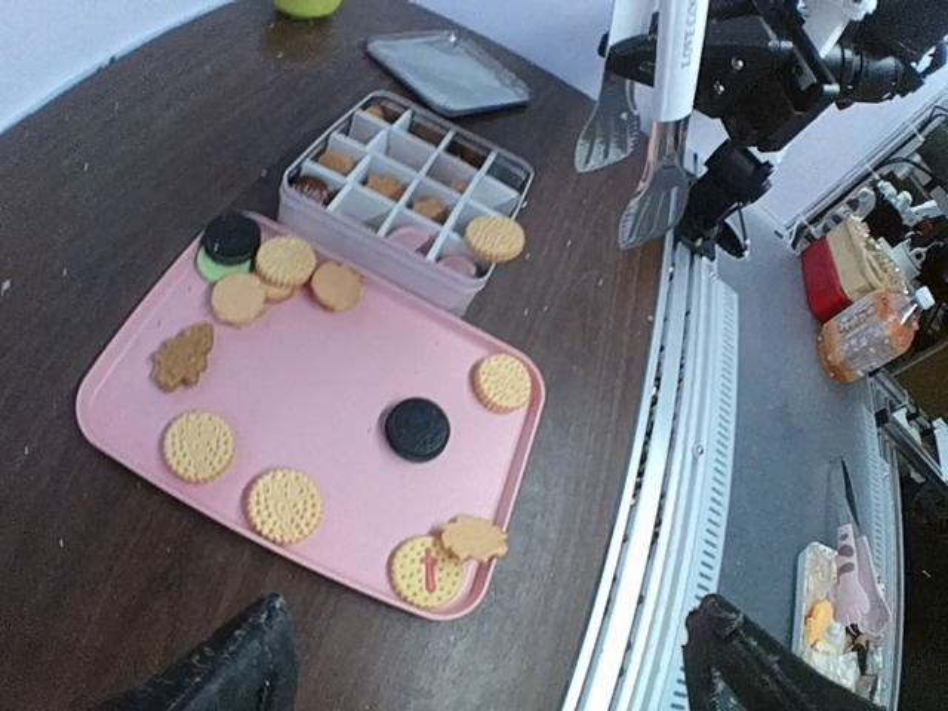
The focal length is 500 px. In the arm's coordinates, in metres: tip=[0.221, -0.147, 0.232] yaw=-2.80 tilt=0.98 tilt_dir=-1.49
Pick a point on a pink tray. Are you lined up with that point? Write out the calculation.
Pink tray: at (304, 381)
Where the gripper would land, going straight down: (357, 618)
Error right in the picture ≈ -0.054 m
Error up in the picture ≈ 0.155 m
Picture right, in the arm's axes = (cos(yaw), sin(yaw)) = (cos(-2.80), sin(-2.80)) = (-0.942, -0.335)
Picture up, in the arm's axes = (-sin(yaw), cos(yaw)) = (0.335, -0.942)
Move = error right * picture right + error up * picture up = -0.054 * (-0.942, -0.335) + 0.155 * (0.335, -0.942) = (0.103, -0.128) m
Goal = tip + move = (0.221, -0.147) + (0.103, -0.128) = (0.324, -0.275) m
Distance to move = sqrt(0.103^2 + (-0.128)^2) = 0.164 m
Lined up (within 0.02 m)? 0.164 >= 0.02, so no
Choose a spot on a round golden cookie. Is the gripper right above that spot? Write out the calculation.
Round golden cookie: at (199, 448)
Where the gripper would land, going straight down: (357, 618)
Error right in the picture ≈ -0.114 m
Error up in the picture ≈ 0.091 m
Picture right, in the arm's axes = (cos(yaw), sin(yaw)) = (cos(-2.80), sin(-2.80)) = (-0.942, -0.335)
Picture up, in the arm's axes = (-sin(yaw), cos(yaw)) = (0.335, -0.942)
Move = error right * picture right + error up * picture up = -0.114 * (-0.942, -0.335) + 0.091 * (0.335, -0.942) = (0.138, -0.048) m
Goal = tip + move = (0.221, -0.147) + (0.138, -0.048) = (0.359, -0.195) m
Distance to move = sqrt(0.138^2 + (-0.048)^2) = 0.146 m
Lined up (within 0.02 m)? 0.146 >= 0.02, so no
